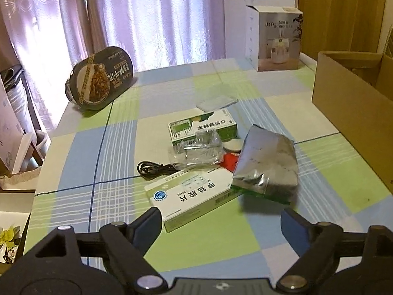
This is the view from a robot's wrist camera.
- For a two-finger grasp, how wide is the crumpled silver foil bag at pixel x=266, y=166 (centimeters)?
- 8.2 cm
- Which one is more in the foreground, the dark oval food bowl at pixel x=100, y=77 or the open cardboard box at pixel x=391, y=120?
- The open cardboard box
